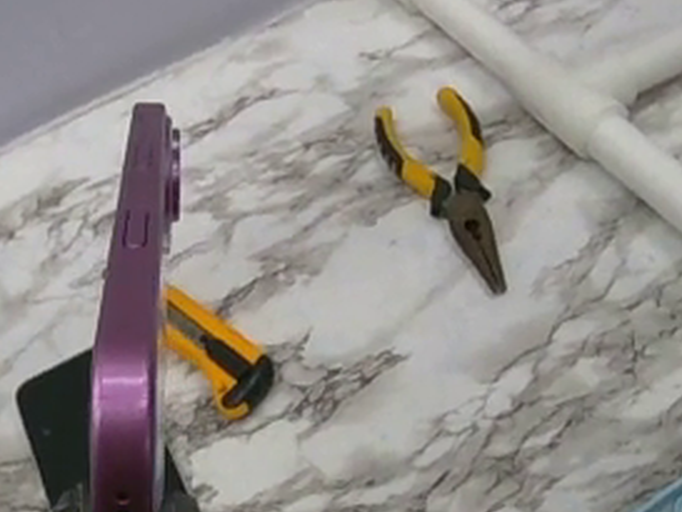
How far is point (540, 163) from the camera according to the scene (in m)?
0.60

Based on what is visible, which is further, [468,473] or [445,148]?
[445,148]

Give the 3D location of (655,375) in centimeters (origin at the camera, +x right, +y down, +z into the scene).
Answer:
(14.7, 5.8, 48.7)

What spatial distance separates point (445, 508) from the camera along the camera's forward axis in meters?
0.46

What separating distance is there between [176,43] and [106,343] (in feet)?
2.17

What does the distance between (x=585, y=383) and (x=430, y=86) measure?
0.25m

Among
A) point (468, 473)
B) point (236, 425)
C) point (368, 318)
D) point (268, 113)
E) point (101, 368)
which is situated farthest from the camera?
point (268, 113)

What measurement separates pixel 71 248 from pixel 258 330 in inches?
6.22

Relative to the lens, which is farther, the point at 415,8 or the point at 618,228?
the point at 415,8

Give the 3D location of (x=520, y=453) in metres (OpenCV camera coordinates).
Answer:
(0.083, 0.093, 0.469)

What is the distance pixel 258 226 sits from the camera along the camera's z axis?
0.61m

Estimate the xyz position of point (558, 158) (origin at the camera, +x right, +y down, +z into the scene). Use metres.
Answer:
(0.121, -0.053, 0.598)

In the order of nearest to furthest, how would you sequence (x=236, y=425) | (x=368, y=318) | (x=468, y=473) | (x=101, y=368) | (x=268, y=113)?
1. (x=101, y=368)
2. (x=468, y=473)
3. (x=236, y=425)
4. (x=368, y=318)
5. (x=268, y=113)

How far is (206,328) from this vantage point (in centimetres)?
53.5

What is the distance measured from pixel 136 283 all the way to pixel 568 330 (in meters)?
0.41

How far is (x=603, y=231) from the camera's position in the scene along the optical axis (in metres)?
0.56

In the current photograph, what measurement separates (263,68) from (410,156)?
153 millimetres

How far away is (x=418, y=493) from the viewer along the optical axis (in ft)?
1.52

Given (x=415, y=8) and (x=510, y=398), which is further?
(x=415, y=8)

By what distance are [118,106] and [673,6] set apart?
14.63 inches

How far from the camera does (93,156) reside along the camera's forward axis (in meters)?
0.69

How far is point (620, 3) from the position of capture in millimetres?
685

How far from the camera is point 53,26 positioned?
69.4 cm
